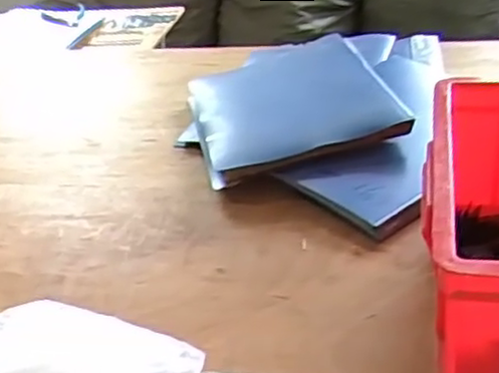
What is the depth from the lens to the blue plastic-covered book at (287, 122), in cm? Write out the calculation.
Edges: (207, 172), (411, 112)
True span across the line of sight ≈ 27.0 cm
Span in pixels = √((411 - 207)² + (172 - 112)²) = 213 px
Focal length ≈ 720 px
Depth = focal length × true span / span in pixels = 720 × 27.0 / 213 = 91.3 cm
